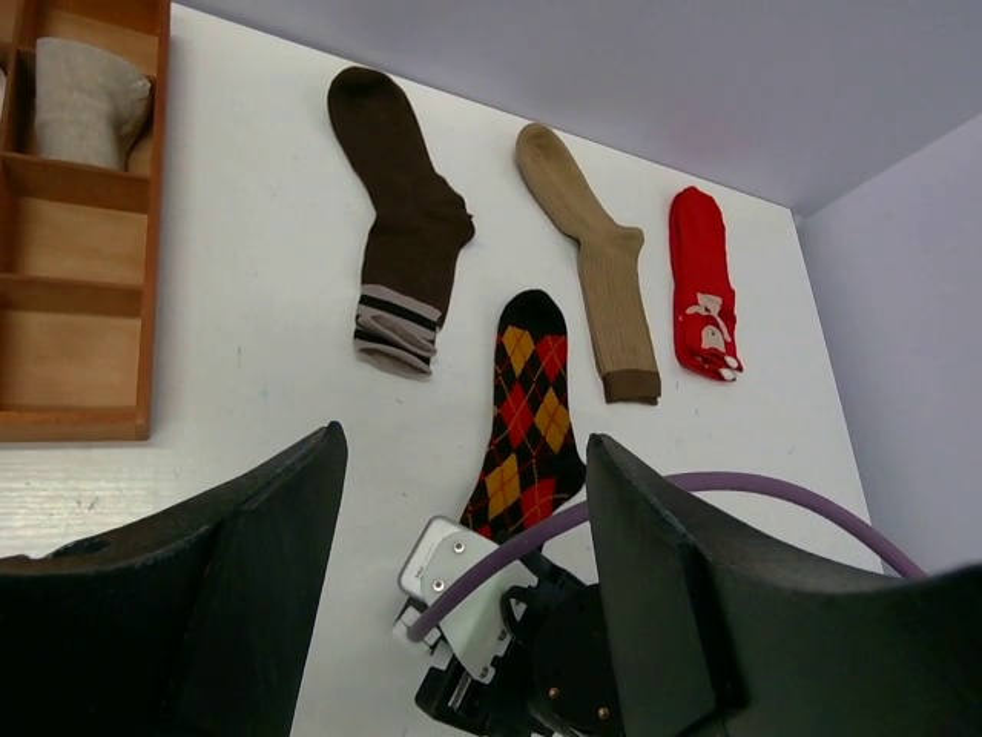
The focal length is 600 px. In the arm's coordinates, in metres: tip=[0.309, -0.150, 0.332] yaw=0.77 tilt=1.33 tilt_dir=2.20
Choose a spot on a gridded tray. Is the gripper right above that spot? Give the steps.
Gridded tray: pixel (151, 231)
Spot straight below the gripper: (257, 560)
Gap right in the picture ≈ -0.109 m
Gap up in the picture ≈ 0.202 m
Picture right, in the arm's axes = (cos(yaw), sin(yaw)) = (cos(0.77), sin(0.77)) = (0.718, 0.696)
Picture up, in the arm's axes = (-sin(yaw), cos(yaw)) = (-0.696, 0.718)
Move = gap right * picture right + gap up * picture up = -0.109 * (0.718, 0.696) + 0.202 * (-0.696, 0.718) = (-0.219, 0.069) m
Target = tip + move = (0.309, -0.150) + (-0.219, 0.069) = (0.090, -0.081) m
Length of the move = sqrt((-0.219)^2 + 0.069^2) = 0.230 m
Lined up (within 0.02 m)? 0.230 >= 0.02, so no
